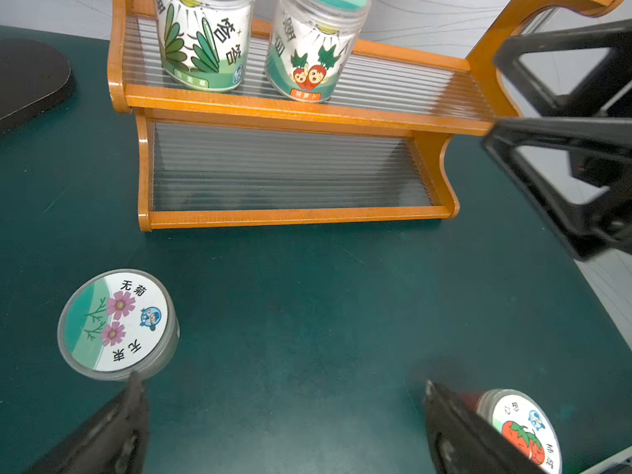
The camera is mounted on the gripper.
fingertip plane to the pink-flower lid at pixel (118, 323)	4.4 inches
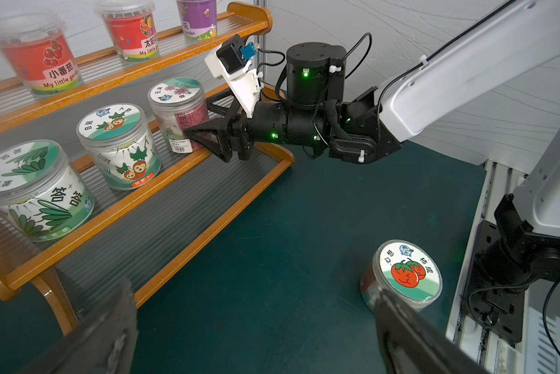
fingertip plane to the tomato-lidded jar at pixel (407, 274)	6.6 inches
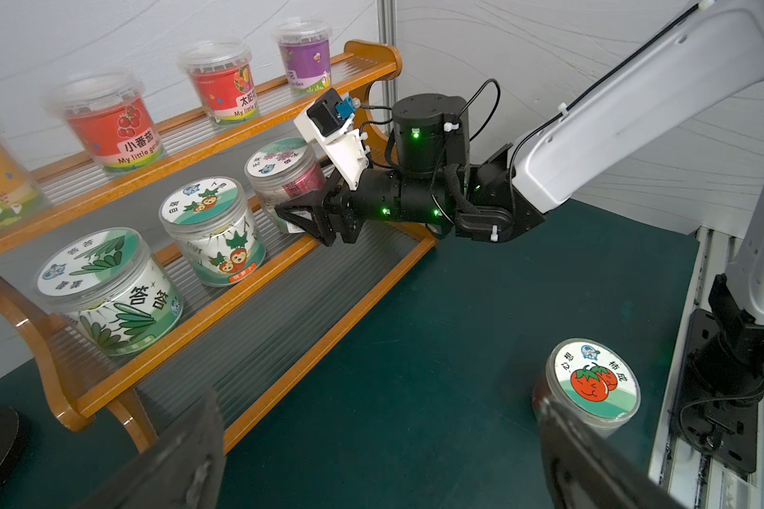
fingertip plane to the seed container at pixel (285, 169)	11.0 inches
